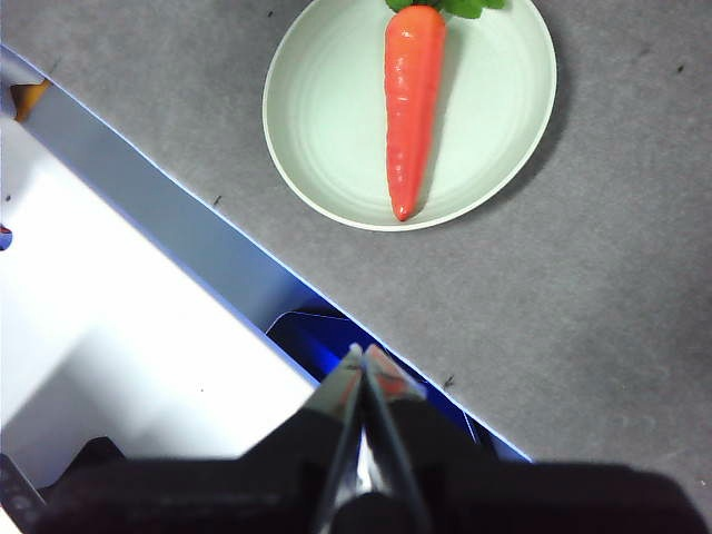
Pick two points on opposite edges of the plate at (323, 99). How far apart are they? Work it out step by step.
Physical size ≈ 19.5 cm
Edges: (263, 115), (549, 115)
Apparent size = 549 − 263 = 286 px
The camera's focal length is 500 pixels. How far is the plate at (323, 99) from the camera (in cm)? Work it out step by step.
Depth = focal length × physical size ÷ apparent size = 500 × 19.5 ÷ 286 = 34.1 cm
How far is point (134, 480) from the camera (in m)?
0.055
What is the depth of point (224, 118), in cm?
39.9
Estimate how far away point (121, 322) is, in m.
0.397
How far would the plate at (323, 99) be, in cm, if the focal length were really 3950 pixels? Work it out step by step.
Depth = focal length × physical size ÷ apparent size = 3950 × 19.5 ÷ 286 = 269.3 cm
